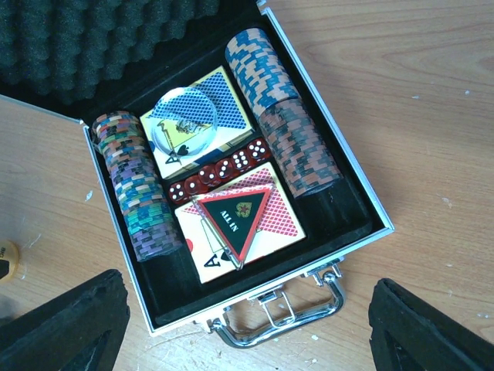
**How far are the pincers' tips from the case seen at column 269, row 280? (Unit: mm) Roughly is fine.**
132

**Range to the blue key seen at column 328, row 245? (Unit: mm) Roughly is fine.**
no blue key in this image

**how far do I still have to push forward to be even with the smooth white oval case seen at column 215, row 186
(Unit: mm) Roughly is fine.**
not visible

